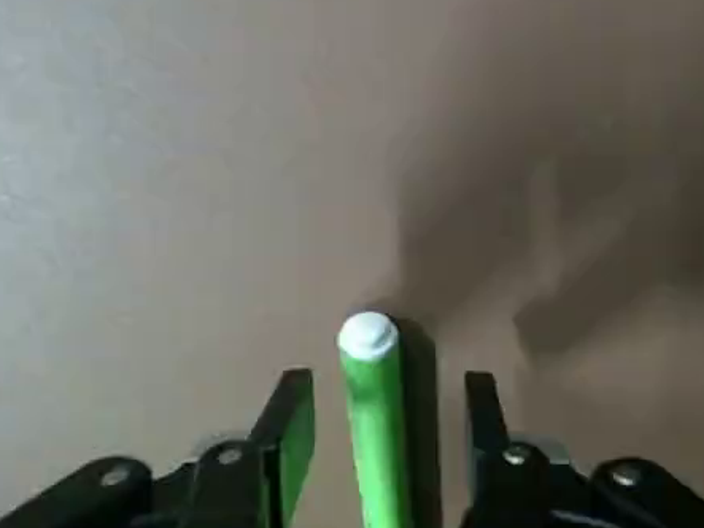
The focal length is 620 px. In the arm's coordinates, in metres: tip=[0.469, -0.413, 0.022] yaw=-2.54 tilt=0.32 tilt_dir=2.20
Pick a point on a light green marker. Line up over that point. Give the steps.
Light green marker: pixel (379, 434)
Where the gripper would land: (392, 381)
Gap right in the picture ≈ -0.004 m
Gap up in the picture ≈ -0.018 m
Picture right, in the arm's axes = (cos(yaw), sin(yaw)) = (cos(-2.54), sin(-2.54)) = (-0.824, -0.566)
Picture up, in the arm's axes = (-sin(yaw), cos(yaw)) = (0.566, -0.824)
Move = gap right · picture right + gap up · picture up = -0.004 · (-0.824, -0.566) + (-0.018) · (0.566, -0.824) = (-0.007, 0.017) m
Target = tip + move = (0.469, -0.413) + (-0.007, 0.017) = (0.462, -0.396) m
Length of the move = √((-0.007)² + 0.017²) = 0.018 m
Lined up before moving (within 0.02 m)? 0.018 < 0.02, so yes
